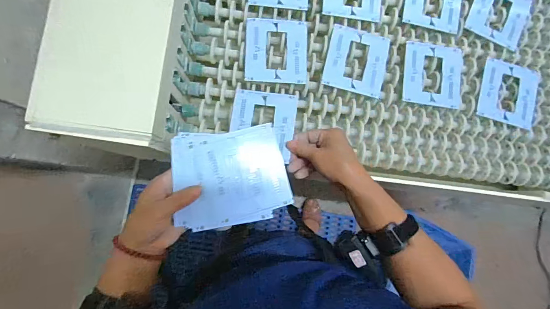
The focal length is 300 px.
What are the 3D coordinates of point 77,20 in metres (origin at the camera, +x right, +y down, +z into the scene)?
(-0.250, -0.169, 0.385)

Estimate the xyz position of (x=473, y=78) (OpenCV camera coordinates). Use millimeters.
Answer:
(358, -138, 549)

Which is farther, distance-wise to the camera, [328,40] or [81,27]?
[328,40]

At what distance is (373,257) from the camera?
41.8 centimetres

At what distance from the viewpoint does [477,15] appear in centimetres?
54.9

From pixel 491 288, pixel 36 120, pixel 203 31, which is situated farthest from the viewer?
pixel 491 288

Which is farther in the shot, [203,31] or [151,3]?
[203,31]

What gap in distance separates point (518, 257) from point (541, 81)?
1.346 metres

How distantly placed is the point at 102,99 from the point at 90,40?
7.6cm

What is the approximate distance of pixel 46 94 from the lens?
37.3cm

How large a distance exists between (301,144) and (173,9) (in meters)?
0.257

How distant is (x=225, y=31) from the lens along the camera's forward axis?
1.664 feet

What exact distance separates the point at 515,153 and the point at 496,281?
1422 mm

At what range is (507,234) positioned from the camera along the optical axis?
149.9 centimetres

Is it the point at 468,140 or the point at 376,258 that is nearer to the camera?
the point at 376,258

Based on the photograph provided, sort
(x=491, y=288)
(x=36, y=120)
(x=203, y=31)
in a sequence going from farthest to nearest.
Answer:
(x=491, y=288)
(x=203, y=31)
(x=36, y=120)

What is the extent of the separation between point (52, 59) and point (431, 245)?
0.536m

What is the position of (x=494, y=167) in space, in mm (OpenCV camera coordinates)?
(385, 22, 533)

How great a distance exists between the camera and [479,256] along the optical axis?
1.637 metres

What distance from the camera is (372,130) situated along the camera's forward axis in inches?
20.65

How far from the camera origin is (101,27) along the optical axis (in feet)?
1.274

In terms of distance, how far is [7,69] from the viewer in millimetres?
636

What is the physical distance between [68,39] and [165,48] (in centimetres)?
11.7
